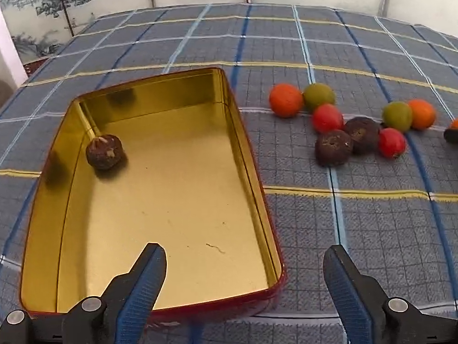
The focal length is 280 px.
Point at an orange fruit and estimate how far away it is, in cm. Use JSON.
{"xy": [286, 98], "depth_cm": 28.5}
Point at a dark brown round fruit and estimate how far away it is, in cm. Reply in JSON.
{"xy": [334, 148], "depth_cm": 24.4}
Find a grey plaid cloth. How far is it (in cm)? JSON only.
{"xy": [428, 222], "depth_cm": 21.2}
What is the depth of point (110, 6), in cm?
104.7
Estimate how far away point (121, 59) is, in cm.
42.4
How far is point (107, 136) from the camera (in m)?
0.258
